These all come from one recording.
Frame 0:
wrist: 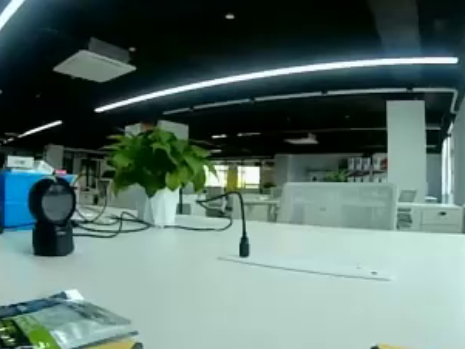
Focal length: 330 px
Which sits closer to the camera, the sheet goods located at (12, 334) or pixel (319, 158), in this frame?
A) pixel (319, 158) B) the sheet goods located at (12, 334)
B
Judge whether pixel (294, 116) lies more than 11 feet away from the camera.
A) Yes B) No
A
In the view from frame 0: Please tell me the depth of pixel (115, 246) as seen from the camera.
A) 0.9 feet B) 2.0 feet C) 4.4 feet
B
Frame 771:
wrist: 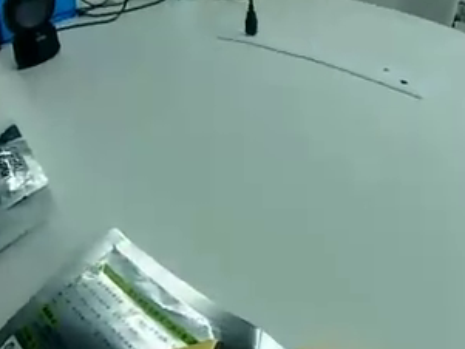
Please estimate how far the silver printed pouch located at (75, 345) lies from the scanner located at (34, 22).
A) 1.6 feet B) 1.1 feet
A
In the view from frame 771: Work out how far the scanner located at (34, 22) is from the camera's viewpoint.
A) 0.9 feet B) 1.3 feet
B
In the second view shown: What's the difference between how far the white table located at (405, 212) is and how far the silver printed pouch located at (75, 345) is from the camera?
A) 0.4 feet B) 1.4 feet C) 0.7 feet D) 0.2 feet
D
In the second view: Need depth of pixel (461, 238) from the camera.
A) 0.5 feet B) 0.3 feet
A
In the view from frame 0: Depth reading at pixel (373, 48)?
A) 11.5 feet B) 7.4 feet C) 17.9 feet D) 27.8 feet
A
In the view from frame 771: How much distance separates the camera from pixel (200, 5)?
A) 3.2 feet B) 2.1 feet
B
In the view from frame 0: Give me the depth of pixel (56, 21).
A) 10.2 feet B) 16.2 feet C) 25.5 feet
A
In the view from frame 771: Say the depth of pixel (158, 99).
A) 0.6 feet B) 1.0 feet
B
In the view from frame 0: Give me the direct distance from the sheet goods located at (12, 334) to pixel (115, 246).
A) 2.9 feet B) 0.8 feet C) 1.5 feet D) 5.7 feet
C
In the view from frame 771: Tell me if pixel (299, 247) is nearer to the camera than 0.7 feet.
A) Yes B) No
A
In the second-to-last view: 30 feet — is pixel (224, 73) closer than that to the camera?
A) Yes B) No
A
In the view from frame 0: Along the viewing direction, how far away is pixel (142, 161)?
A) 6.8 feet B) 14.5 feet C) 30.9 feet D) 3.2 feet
D
